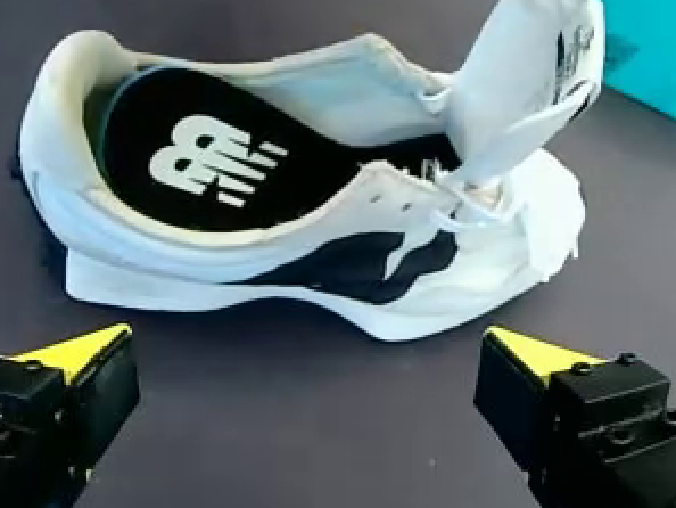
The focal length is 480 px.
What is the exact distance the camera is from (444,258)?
0.203 meters

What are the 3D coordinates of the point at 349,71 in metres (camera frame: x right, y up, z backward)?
(0.005, 0.070, -0.175)

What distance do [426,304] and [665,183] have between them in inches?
13.43

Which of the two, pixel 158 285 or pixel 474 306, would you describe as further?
pixel 474 306

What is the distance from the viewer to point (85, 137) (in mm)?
125

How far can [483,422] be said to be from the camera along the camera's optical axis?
10.00 inches

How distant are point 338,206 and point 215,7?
212mm

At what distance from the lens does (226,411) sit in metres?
0.213

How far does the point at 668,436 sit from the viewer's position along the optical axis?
64 millimetres

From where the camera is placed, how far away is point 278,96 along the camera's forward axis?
0.595ft

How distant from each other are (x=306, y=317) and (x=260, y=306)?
23 mm

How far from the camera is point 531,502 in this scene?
249mm

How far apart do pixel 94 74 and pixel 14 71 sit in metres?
0.151

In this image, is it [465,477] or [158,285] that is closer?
[158,285]

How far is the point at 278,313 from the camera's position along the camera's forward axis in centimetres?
23.6

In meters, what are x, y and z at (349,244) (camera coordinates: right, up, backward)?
(0.004, 0.003, -0.165)

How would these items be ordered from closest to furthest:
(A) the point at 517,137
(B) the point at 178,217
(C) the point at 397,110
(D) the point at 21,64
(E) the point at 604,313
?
1. (A) the point at 517,137
2. (B) the point at 178,217
3. (C) the point at 397,110
4. (D) the point at 21,64
5. (E) the point at 604,313

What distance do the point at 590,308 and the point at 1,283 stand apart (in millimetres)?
359

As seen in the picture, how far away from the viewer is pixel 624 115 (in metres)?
0.402

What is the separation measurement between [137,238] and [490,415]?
115mm

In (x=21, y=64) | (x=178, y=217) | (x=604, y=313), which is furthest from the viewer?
(x=604, y=313)

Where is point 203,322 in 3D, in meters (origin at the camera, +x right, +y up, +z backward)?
(-0.063, -0.034, -0.221)

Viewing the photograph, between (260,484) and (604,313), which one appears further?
(604,313)
